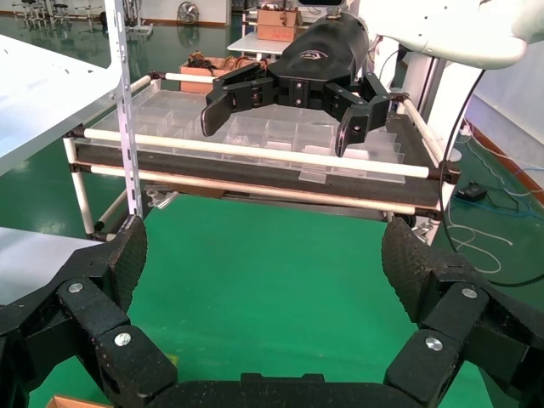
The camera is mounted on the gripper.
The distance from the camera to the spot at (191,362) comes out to 49 centimeters.
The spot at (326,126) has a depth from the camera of 123 centimeters.
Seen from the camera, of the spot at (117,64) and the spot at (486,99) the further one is the spot at (486,99).
